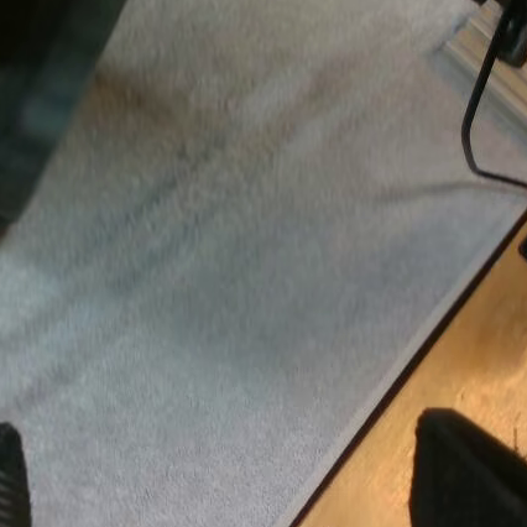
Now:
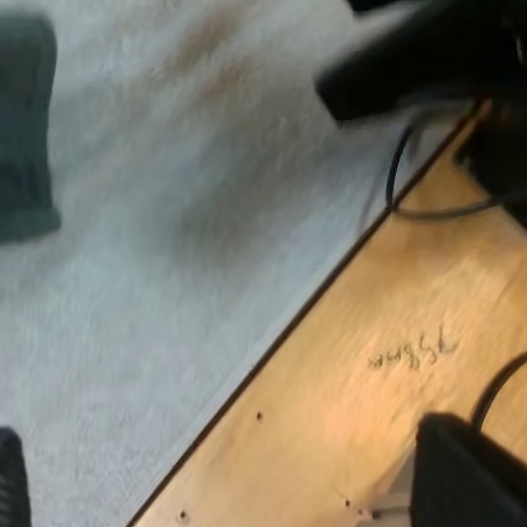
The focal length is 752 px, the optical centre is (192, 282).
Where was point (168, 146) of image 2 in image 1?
[230, 253]
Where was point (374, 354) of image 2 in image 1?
hidden
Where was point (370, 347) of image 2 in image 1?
hidden
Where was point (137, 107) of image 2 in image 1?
[199, 215]
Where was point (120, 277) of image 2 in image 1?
[186, 390]
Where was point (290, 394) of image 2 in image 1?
[362, 508]
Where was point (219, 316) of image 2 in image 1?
[286, 426]
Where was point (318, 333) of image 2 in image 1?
[388, 441]
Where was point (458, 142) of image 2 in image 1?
[523, 235]
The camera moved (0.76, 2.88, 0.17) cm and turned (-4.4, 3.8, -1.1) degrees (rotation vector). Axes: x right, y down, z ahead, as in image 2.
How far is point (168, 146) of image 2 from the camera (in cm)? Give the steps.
Same point in image 1: (230, 253)
Lens distortion: small
With the camera's turn undone = (230, 253) rotated by (4.4, -3.8, 1.1) degrees = (181, 195)
Disparity in y = 195 − 146 = 49 px
Pixels from centre = 195 − 282 = -87 px
Depth = (focal length × move down − pixels from centre × move ahead) ÷ disparity = (752 × 2.88 − (-87) × 0.17) ÷ 49 = (2165.76 − (-14.79)) ÷ 49 = 2180.55 ÷ 49 = 44.5 cm
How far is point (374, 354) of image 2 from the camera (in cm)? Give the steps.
Same point in image 1: hidden, so can't triangulate
Depth ≈ 44.5 cm
